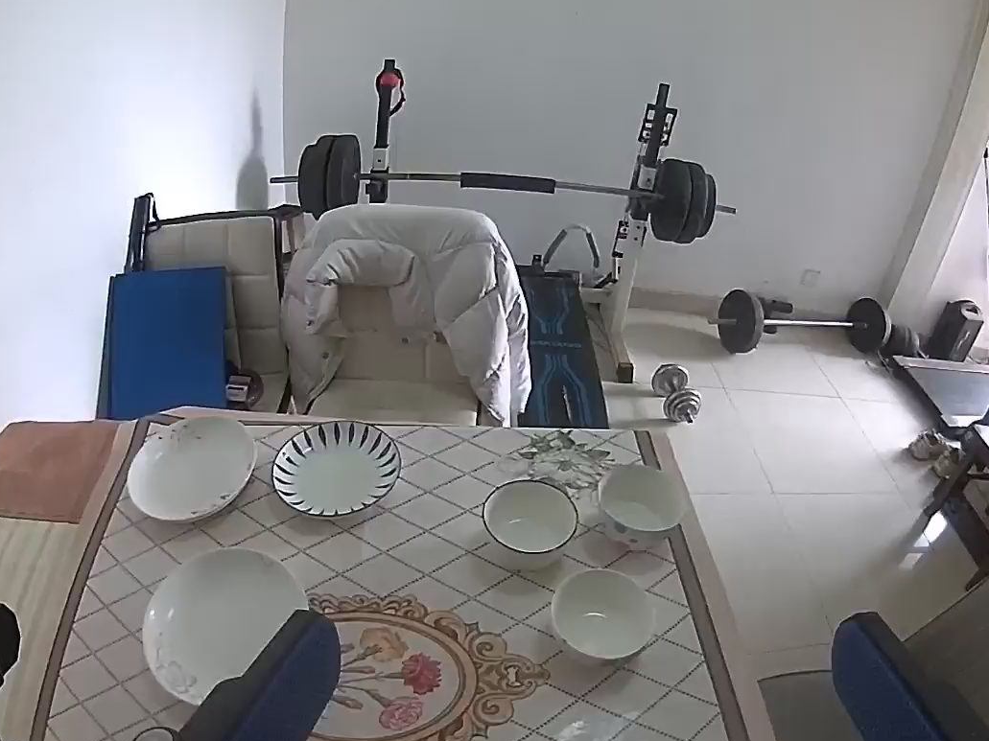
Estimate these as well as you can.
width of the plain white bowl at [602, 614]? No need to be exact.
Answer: 12 centimetres
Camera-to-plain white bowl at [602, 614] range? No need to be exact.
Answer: 66 centimetres
